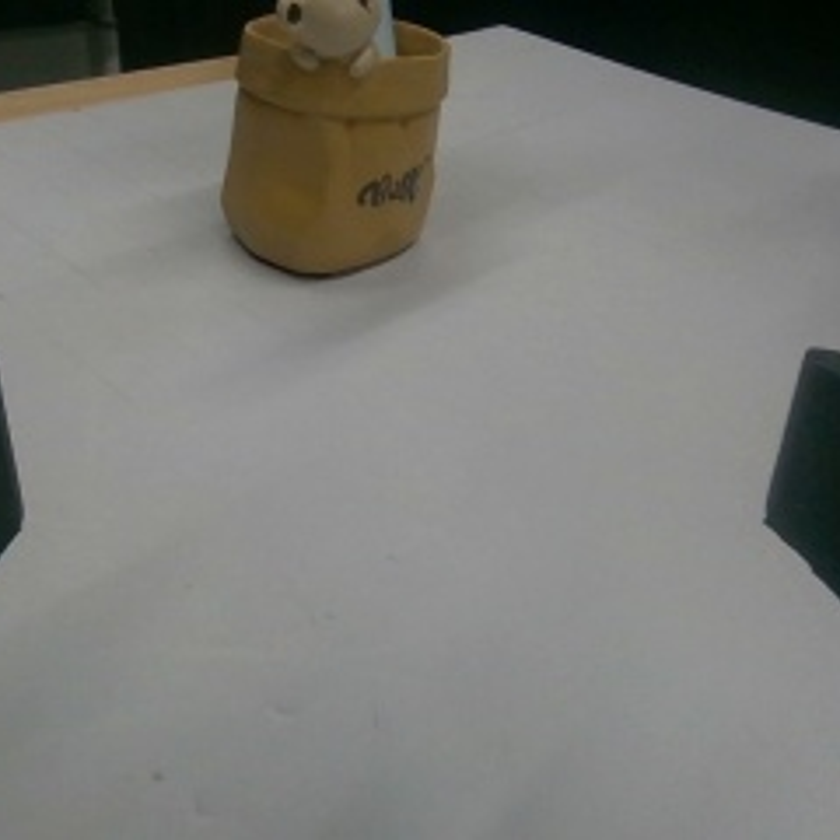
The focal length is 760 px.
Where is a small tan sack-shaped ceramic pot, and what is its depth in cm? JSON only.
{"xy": [327, 183], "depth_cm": 26.5}
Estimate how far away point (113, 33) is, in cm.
166.4
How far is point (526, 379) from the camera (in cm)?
25.3
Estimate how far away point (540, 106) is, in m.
0.489
